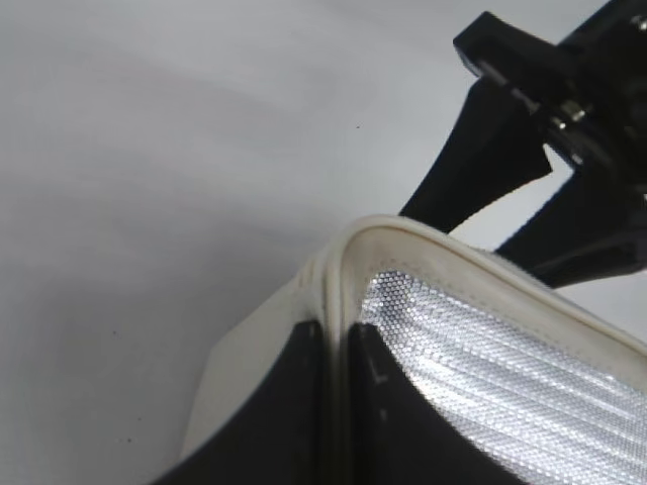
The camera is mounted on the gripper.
### How far off is pixel column 128, row 378 from whoever took this picture? Roughly is fine.
Approximately 257 mm.

### How far is pixel column 28, row 278 from where the picture was taken? Roughly is fine.
Approximately 258 mm.

### Pixel column 118, row 296 is it farther from camera than pixel column 264, row 114?
Nope.

### So how far away from us is pixel column 339, row 199 in this picture? Roughly is fine.
Approximately 318 mm.

### Using depth, how far is pixel column 28, row 278 from pixel column 118, row 296? Roughly is fine.
Approximately 45 mm.

### Compute the depth of pixel column 33, row 273 in camera coordinates. Roughly is fine.
Approximately 259 mm.

### For this image, determine the depth of pixel column 156, row 174. Roughly is fine.
Approximately 293 mm.

### Estimate the distance that separates pixel column 156, row 174 and pixel column 264, row 114. Roughly is fine.
Approximately 79 mm.

